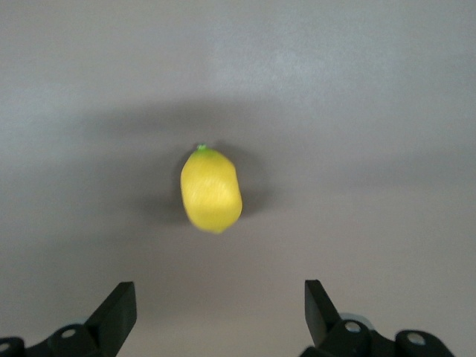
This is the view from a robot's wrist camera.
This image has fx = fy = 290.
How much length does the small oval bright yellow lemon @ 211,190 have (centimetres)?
I'd put the small oval bright yellow lemon @ 211,190 at 9.8 cm.

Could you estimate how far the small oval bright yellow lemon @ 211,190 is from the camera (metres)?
Depth: 0.288 m.

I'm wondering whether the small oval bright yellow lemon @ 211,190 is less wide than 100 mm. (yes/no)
Yes

